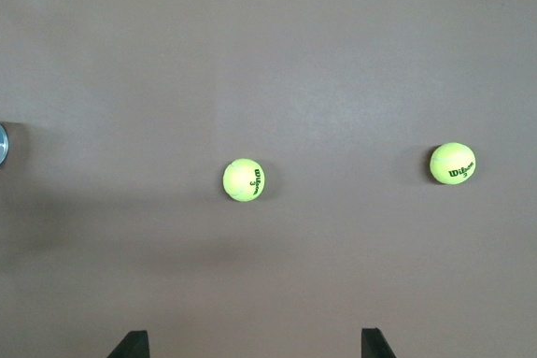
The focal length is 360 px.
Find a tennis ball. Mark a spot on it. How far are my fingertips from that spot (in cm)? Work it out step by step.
Where the fingertips would meet: at (255, 336), depth ≈ 16.4 cm
Tennis ball: at (243, 175), depth ≈ 55.7 cm
Forward = object depth - fingertip depth = 55.7 - 16.4 = 39.3 cm
Right of the fingertips ≈ -4.5 cm
Down from the fingertips ≈ -10.4 cm
Distance = sqrt(forward^2 + right^2 + down^2) = sqrt(39.3^2 + (-4.5)^2 + (-10.4)^2) = 40.9 cm
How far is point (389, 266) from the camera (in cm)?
64.8
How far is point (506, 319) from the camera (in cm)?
66.6
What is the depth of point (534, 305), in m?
0.662
